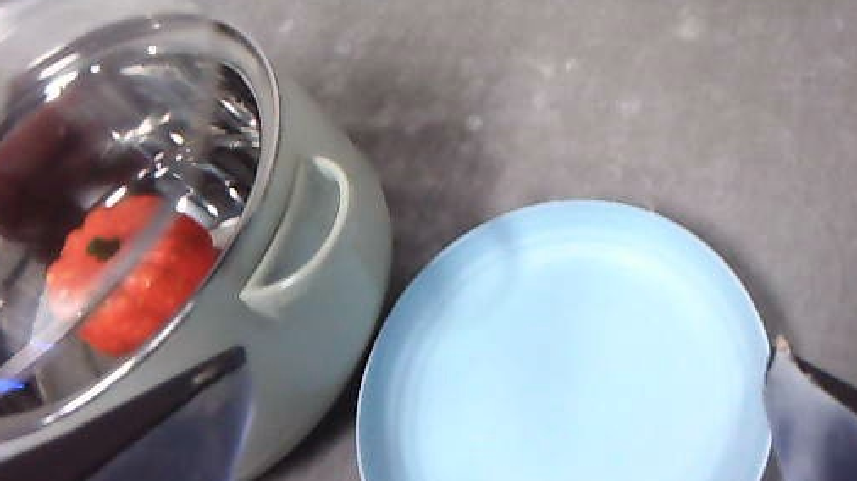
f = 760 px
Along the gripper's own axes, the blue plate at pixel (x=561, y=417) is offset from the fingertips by 0.03 metres to the right, 0.15 metres down and 0.20 metres forward.
